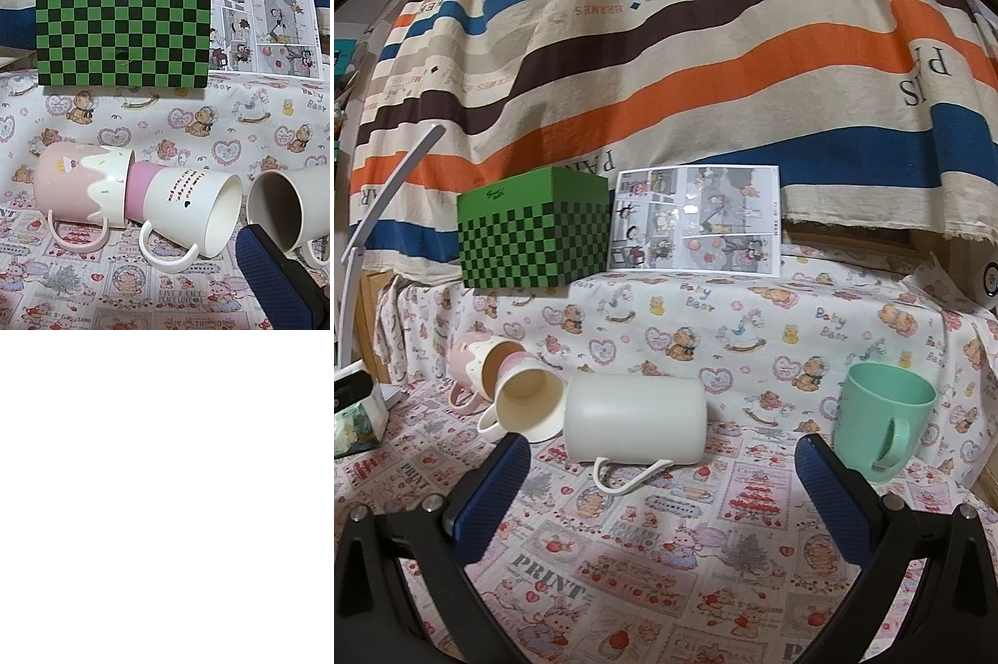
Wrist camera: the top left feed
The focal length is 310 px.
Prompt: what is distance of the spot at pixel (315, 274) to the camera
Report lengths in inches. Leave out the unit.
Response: 10.3

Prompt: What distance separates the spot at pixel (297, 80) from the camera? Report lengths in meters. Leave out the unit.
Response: 0.408

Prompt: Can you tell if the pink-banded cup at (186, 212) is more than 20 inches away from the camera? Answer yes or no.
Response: no

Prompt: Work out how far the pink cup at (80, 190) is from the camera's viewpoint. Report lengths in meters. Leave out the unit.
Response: 0.275

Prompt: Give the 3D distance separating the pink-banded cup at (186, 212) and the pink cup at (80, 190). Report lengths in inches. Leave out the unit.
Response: 3.9

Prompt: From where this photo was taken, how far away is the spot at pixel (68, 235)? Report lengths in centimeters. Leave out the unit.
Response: 29.1

